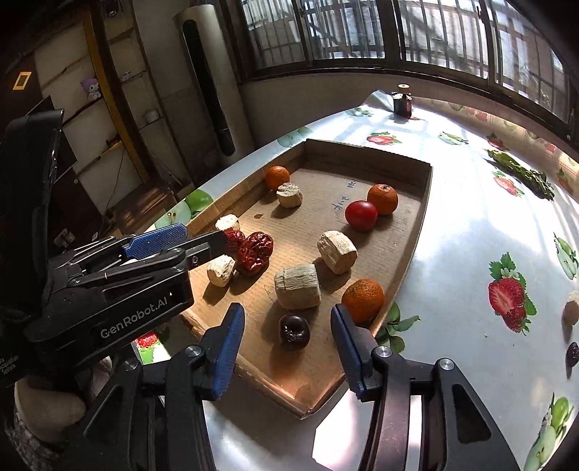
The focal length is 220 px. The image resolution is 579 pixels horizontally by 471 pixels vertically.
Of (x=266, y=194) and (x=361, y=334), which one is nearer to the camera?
(x=361, y=334)

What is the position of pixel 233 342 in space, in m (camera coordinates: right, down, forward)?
(-0.023, 0.042, 0.092)

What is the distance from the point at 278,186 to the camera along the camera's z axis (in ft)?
0.915

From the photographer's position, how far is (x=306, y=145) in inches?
12.79

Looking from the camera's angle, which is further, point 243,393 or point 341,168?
point 341,168

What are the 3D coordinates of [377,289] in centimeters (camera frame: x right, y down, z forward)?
(6.2, 2.6, 14.0)

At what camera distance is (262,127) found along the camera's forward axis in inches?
70.27

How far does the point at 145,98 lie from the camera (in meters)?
1.188

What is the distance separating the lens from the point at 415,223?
8.02 inches

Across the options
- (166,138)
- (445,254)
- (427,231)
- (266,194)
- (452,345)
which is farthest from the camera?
(166,138)

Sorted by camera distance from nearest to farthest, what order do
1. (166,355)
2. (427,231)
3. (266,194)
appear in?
(166,355) < (427,231) < (266,194)

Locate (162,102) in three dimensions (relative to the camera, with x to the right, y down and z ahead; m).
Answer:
(-0.999, -1.191, 1.290)

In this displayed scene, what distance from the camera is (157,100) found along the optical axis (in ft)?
4.149

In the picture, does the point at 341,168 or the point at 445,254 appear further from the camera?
the point at 341,168

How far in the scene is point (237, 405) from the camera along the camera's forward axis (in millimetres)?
127

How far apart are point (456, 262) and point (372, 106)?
565 mm

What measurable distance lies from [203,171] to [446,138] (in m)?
1.988

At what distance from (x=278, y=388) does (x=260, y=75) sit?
2169mm

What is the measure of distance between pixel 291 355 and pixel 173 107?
6.489 ft

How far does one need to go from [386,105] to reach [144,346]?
0.759 metres

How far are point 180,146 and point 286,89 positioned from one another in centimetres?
100.1

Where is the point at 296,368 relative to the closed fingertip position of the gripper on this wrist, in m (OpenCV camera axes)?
(0.006, 0.047, 0.012)

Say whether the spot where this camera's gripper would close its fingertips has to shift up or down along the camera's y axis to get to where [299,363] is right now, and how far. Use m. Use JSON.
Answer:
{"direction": "down", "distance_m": 0.044}

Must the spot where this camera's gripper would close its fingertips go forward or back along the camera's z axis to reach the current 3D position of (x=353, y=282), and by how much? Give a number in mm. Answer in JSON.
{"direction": "forward", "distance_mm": 49}

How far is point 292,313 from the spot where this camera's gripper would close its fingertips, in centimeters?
4.3

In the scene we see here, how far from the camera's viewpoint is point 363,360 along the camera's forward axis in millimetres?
72

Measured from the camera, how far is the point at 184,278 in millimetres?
86
